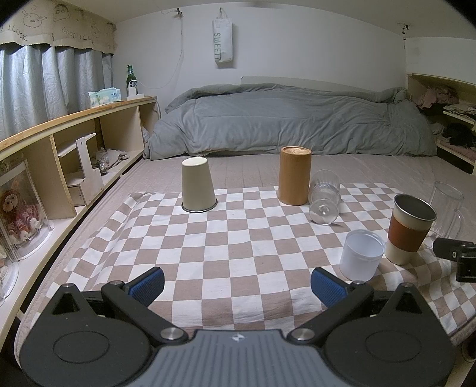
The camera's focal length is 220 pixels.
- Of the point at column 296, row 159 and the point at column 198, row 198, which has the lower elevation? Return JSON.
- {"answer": "point at column 198, row 198"}
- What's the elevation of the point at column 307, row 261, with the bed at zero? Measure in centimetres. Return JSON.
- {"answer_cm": 0.0}
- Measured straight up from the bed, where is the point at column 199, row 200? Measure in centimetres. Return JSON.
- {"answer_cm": 2.2}
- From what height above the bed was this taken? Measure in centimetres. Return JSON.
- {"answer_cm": 25.1}
